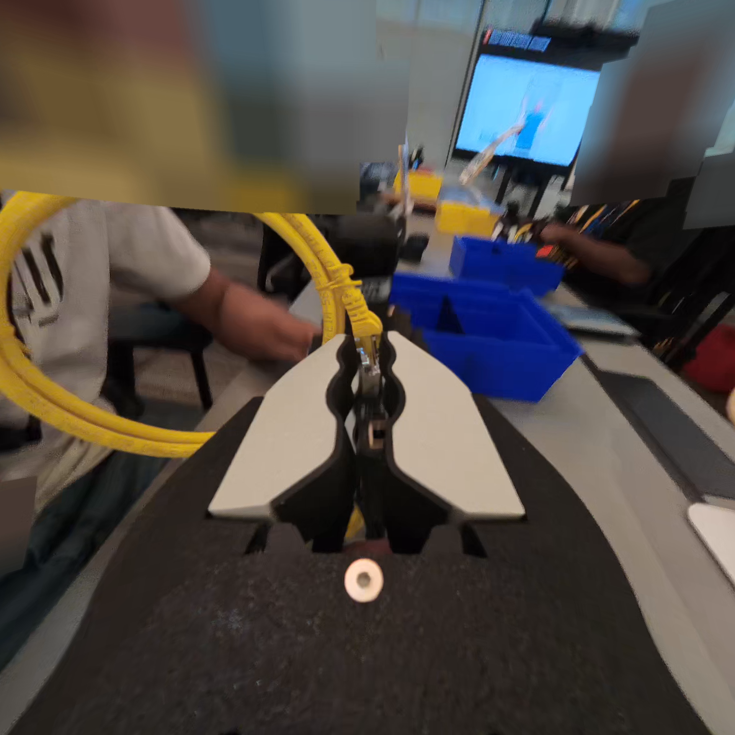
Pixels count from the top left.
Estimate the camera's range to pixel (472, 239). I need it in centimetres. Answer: About 102.9 centimetres.
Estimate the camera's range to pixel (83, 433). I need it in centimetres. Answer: About 11.4 centimetres.
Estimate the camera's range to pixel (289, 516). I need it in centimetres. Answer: About 6.4 centimetres.
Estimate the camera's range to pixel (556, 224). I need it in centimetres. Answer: About 106.5 centimetres.
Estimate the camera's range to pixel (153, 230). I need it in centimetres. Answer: About 36.9 centimetres.
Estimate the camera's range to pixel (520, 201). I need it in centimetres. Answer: About 410.8 centimetres.
